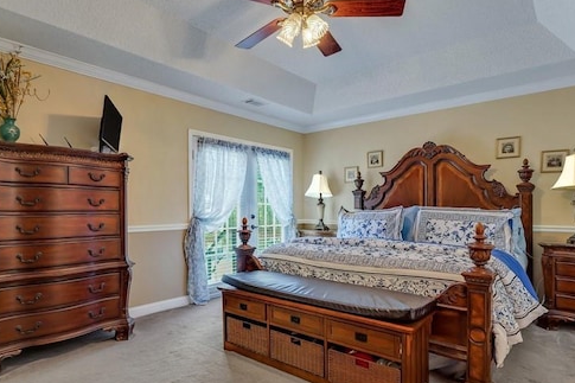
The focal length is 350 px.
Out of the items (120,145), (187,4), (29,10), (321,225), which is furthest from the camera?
(321,225)

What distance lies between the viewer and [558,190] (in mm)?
3832

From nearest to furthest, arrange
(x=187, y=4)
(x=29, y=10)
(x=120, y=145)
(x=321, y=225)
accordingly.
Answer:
1. (x=29, y=10)
2. (x=187, y=4)
3. (x=120, y=145)
4. (x=321, y=225)

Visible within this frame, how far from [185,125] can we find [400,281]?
313cm

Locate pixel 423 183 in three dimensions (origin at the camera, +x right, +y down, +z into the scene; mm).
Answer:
(1787, -97, 4610)

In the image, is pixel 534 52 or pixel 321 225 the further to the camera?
pixel 321 225

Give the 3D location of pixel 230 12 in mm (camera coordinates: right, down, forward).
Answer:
(-514, -1595, 3245)

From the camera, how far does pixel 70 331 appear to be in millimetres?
2740

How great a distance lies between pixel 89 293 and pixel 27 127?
156 centimetres

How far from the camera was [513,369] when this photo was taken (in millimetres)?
2477

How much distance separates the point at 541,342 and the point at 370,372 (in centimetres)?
204

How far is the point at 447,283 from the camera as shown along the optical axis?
7.46ft

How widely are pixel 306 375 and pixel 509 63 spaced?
3.55 metres

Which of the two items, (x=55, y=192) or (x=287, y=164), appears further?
(x=287, y=164)

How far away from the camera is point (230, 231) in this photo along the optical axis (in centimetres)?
484

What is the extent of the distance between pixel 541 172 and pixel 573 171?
56cm

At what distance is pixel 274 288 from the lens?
8.29 feet

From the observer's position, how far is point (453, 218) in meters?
3.84

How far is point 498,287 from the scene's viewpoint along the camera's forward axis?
7.78 feet

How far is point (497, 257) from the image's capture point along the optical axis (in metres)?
2.85

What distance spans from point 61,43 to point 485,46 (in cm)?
398

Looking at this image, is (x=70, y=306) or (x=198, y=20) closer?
(x=70, y=306)

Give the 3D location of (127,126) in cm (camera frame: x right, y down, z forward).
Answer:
(-172, -69, 379)
